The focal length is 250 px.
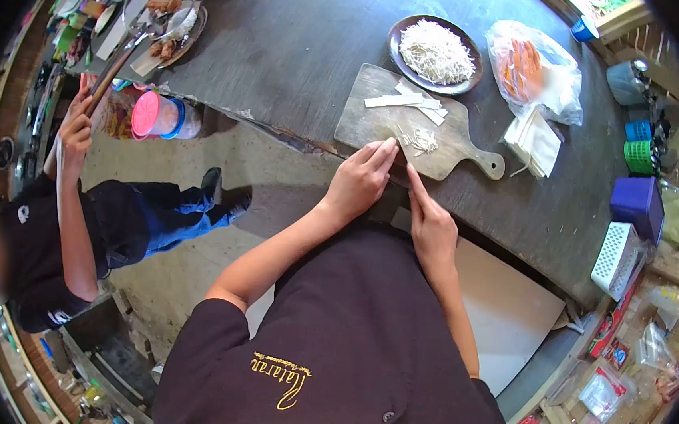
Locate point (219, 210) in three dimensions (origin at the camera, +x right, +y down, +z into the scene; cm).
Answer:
(-71.0, -1.8, 134.1)

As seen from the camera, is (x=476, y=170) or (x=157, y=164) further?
(x=157, y=164)

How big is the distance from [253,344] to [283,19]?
0.59m

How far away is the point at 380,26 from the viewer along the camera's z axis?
1.289ft

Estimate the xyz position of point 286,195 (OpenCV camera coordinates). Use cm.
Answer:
(-31.7, -9.9, 144.9)

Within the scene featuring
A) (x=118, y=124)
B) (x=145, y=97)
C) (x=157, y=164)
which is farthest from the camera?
(x=157, y=164)

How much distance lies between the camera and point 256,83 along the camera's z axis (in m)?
0.42

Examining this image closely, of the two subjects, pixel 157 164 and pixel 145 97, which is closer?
pixel 145 97

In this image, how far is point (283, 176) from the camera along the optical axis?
1.44 meters

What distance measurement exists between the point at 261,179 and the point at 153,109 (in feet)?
2.62

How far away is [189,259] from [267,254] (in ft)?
5.06

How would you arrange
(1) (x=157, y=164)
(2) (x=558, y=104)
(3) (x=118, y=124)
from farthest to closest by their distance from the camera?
(1) (x=157, y=164), (3) (x=118, y=124), (2) (x=558, y=104)

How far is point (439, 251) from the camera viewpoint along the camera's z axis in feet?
1.14

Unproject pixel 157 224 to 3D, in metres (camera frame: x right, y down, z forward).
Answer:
(-0.705, 0.035, 0.760)

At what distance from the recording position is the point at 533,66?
32.2cm

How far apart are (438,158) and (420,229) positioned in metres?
0.14

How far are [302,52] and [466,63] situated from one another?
318 mm

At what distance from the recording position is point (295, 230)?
0.39 m

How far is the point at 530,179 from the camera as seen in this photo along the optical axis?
1.319ft

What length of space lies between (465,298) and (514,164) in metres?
0.41

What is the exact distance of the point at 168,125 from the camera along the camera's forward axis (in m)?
1.17

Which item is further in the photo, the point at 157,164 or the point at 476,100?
the point at 157,164

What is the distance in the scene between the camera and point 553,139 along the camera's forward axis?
347mm
